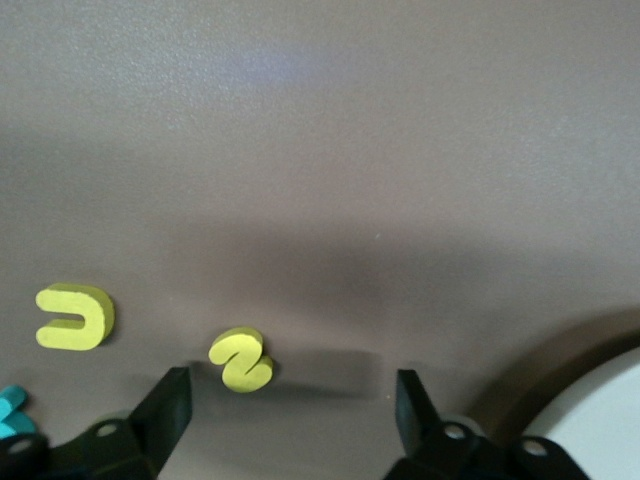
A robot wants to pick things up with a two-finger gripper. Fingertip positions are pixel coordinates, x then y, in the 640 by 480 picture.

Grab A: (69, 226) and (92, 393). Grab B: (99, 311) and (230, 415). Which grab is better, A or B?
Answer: A

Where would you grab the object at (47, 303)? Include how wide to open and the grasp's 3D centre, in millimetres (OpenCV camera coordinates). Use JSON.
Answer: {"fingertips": [[14, 307], [143, 323]], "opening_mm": 48, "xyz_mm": [-92, 28, 146]}

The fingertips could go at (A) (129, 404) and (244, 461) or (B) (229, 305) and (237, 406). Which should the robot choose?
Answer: B

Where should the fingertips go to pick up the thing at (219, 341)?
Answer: [[183, 342], [300, 371]]

